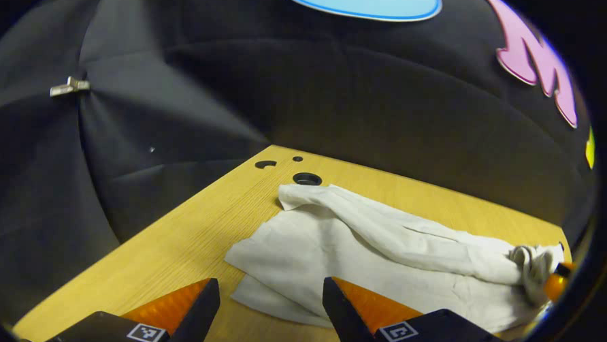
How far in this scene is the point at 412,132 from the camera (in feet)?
1.266

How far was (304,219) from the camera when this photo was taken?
289 mm

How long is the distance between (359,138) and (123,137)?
1.800ft

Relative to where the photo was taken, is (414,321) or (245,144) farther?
(245,144)

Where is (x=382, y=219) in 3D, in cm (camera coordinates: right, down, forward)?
(11.3, 7.4, 28.6)

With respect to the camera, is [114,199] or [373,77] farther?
[114,199]

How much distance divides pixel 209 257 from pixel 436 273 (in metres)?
0.275

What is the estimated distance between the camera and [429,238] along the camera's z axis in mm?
262

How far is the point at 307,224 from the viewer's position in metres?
0.279

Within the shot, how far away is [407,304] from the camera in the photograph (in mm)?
165

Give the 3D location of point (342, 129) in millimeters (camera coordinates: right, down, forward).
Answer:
(83, -99, 443)

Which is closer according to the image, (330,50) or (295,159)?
(330,50)

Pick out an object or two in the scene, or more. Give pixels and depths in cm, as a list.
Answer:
- wooden table [175,236]: 22.7 cm
- white trousers [380,255]: 23.4 cm

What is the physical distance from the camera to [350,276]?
19.9 centimetres

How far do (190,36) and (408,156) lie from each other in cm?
54.4

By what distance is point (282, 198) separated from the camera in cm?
30.9

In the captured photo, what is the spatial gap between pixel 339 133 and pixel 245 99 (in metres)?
0.218

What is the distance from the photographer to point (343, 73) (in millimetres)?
347
